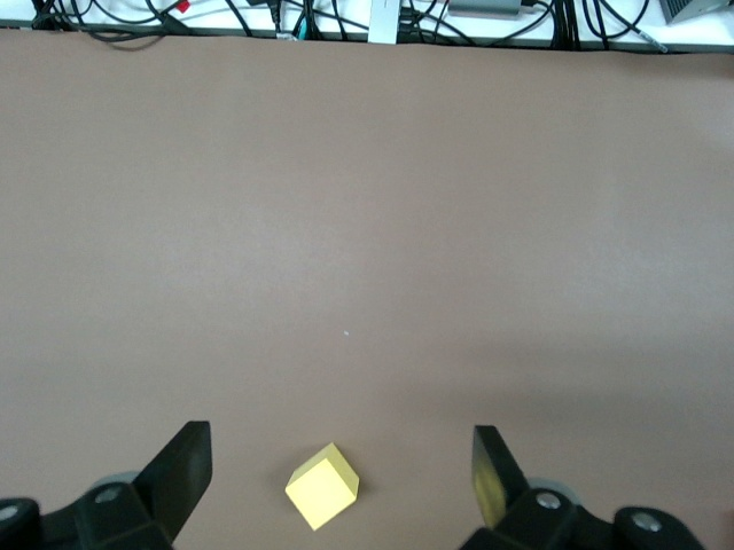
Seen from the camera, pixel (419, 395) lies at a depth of 583 mm.
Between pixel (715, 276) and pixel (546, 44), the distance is 381 mm.
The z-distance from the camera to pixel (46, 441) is 600 mm.
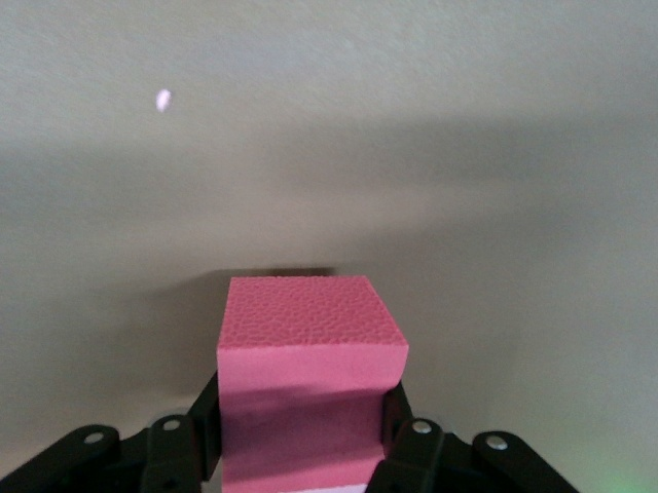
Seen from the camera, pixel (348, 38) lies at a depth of 167 mm.
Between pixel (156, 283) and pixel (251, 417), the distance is 92 mm.
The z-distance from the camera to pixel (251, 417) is 124 mm.
